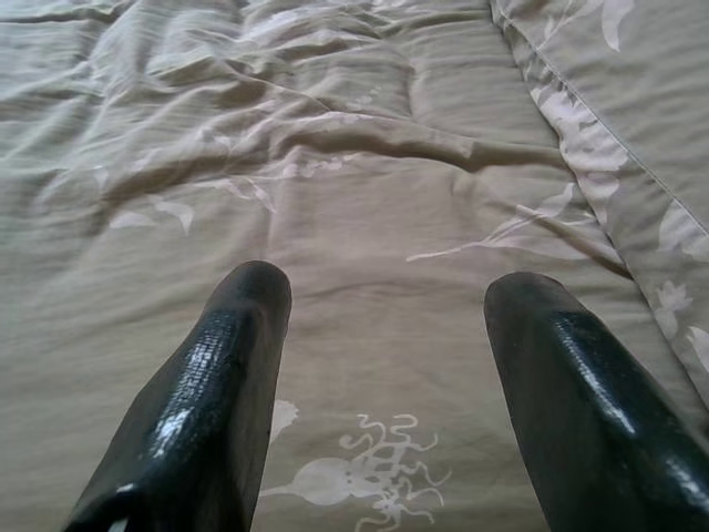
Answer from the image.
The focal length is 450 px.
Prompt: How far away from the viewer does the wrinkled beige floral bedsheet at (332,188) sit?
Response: Around 31.7 cm.

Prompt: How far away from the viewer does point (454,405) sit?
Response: Around 23.4 cm.

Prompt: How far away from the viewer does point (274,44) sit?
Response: Around 41.6 cm.

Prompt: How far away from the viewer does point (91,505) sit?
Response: Around 5.3 cm.

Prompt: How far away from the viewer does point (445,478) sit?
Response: Around 21.7 cm.

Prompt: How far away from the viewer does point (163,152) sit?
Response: Around 33.1 cm.

